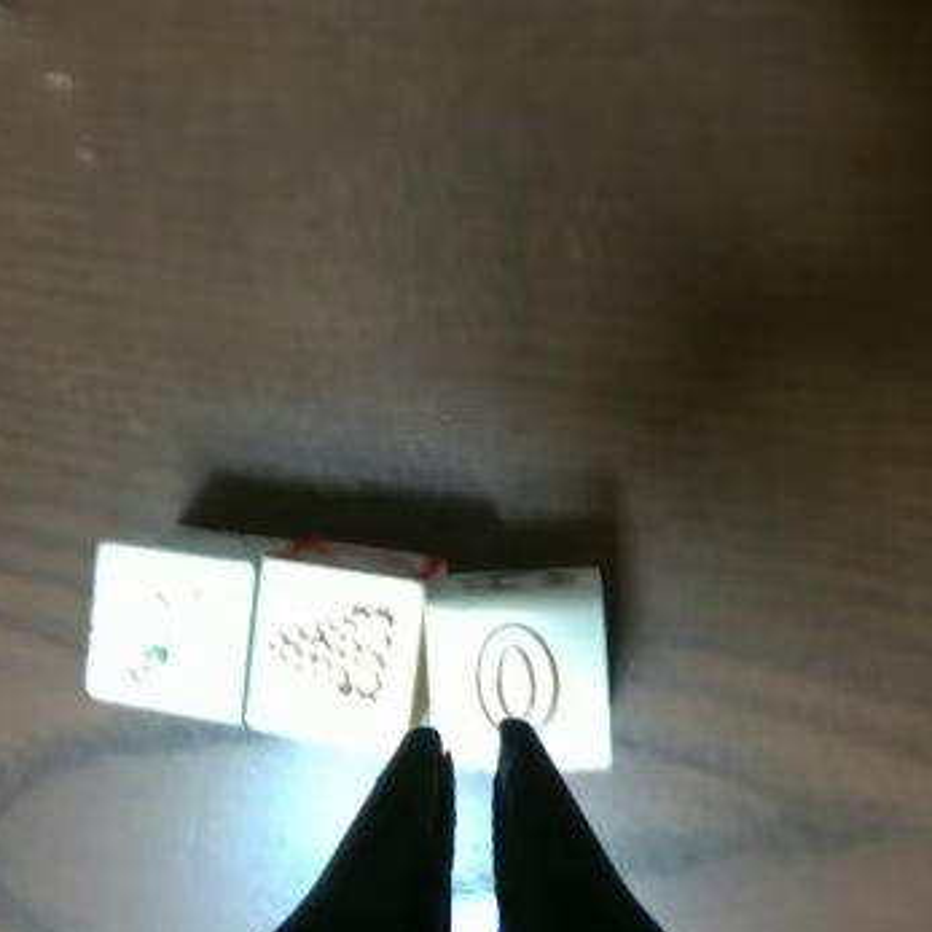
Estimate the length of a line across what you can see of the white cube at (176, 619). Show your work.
Physical size ~ 3.0 cm
Opposite edges: (94, 606), (251, 632)
Size in the image = sqrt((251 - 94)**2 + (632 - 606)**2) = 159 px
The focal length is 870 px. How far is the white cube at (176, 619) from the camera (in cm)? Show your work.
Distance = focal length * physical size / size in the image = 870 * 3.0 / 159 = 16.4 cm
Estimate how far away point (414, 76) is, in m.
0.17
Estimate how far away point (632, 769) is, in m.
0.17
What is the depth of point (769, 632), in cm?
16.9
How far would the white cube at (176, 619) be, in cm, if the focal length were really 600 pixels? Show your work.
Distance = focal length * physical size / size in the image = 600 * 3.0 / 159 = 11.3 cm
